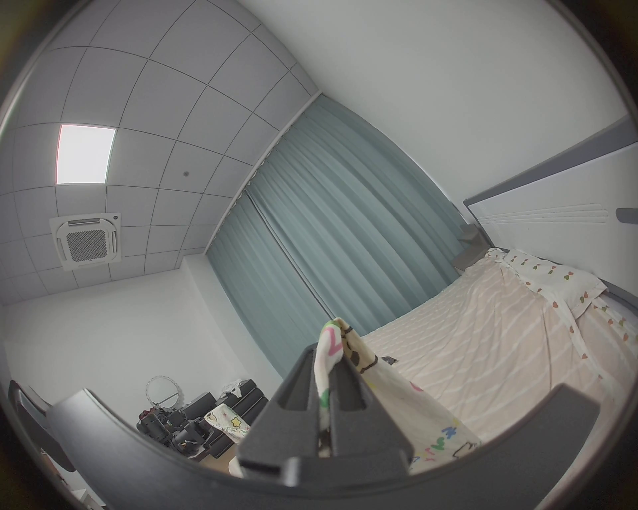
is the point at x=390, y=353 closer than 0.5 m to the camera
Return a boolean. -> false
Give me the depth of the point at x=315, y=237. -> approx. 1.95 m
The point at x=437, y=214 from the point at x=315, y=237, distance? -> approx. 1.30 m
What distance separates the point at x=429, y=164 from the camera? -> approx. 1.16 m
Compare the point at x=239, y=123 with the point at x=211, y=190: which one is closer to the camera? -> the point at x=239, y=123
Between the point at x=437, y=214 and the point at x=403, y=310, which is further from where the shot was taken? -> the point at x=403, y=310
In the actual world, the point at x=403, y=310 is how far from the point at x=390, y=353? -> approx. 0.74 m
